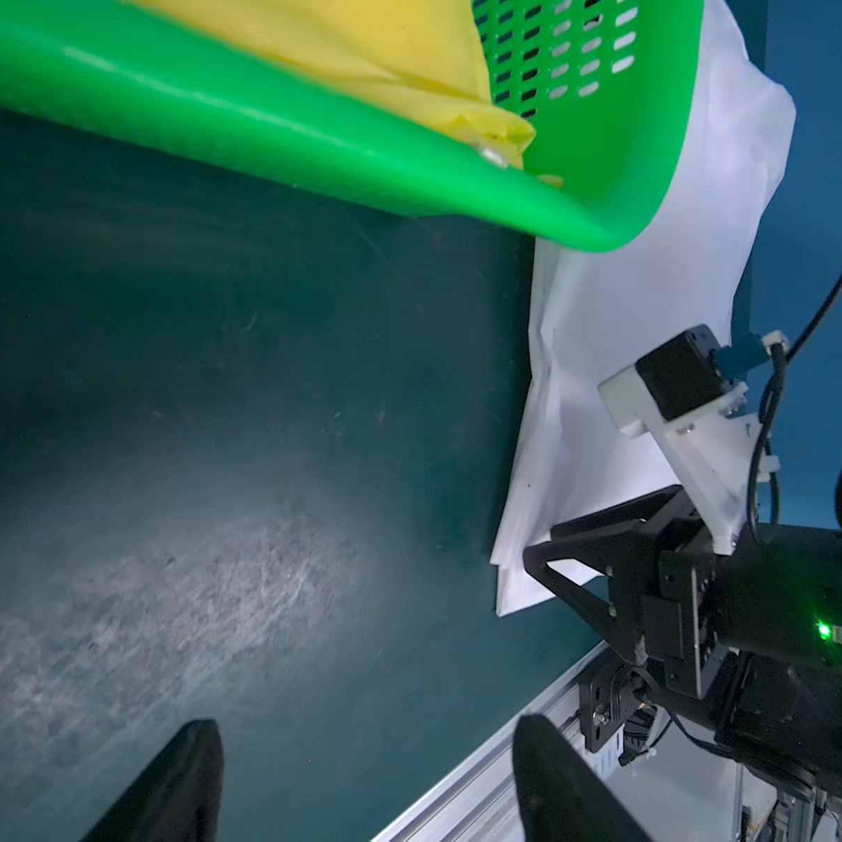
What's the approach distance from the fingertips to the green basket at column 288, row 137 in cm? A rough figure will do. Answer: 4 centimeters.
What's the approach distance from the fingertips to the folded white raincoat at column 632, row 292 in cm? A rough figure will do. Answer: 24 centimeters.
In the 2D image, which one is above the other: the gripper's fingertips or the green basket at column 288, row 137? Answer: The green basket at column 288, row 137 appears above the gripper's fingertips in the 2D image.
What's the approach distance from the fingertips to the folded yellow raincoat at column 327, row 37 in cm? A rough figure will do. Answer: 12 centimeters.
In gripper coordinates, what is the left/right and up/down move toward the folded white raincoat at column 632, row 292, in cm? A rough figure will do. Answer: Move the gripper 16 centimeters to the right and 3 centimeters up.
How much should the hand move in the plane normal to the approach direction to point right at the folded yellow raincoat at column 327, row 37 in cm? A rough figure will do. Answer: Left 1 centimeter / up 12 centimeters.
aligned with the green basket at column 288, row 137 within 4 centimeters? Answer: No.
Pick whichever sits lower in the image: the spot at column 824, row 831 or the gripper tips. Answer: The spot at column 824, row 831 is lower in the image.
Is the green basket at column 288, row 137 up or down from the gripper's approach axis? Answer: To aim directly at the green basket at column 288, row 137, the end effector must shift, in its own frame, up.
